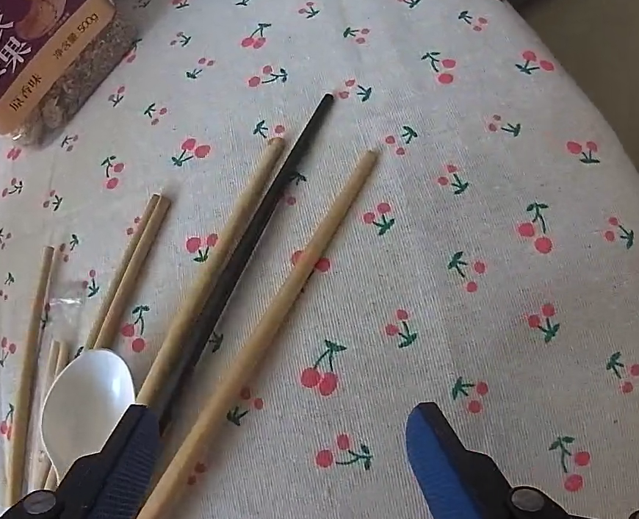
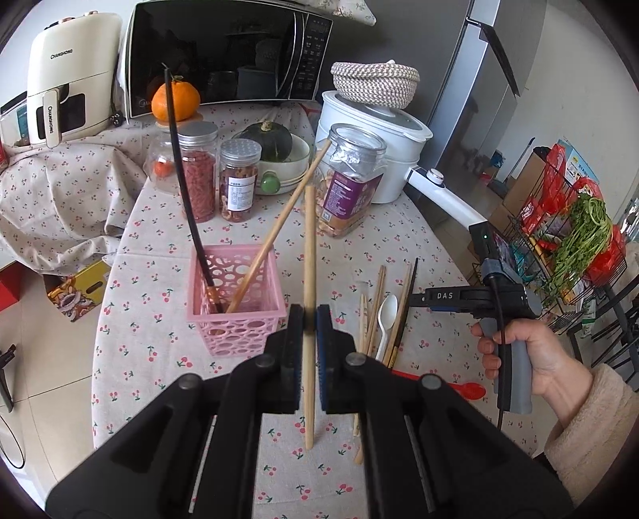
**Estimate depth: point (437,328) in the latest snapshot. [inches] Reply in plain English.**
Roughly 12.4 inches.

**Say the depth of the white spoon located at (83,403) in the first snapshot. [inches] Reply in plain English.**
5.8 inches, roughly.

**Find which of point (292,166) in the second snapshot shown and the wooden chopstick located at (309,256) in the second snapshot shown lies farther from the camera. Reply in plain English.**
Point (292,166) in the second snapshot shown lies farther out.

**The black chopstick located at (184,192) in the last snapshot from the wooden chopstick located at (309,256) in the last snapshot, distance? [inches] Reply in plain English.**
roughly 4.1 inches

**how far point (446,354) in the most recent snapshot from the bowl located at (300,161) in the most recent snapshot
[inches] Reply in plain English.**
About 15.0 inches.

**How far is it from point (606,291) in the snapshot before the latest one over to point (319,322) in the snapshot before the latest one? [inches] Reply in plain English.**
About 3.9 inches apart.

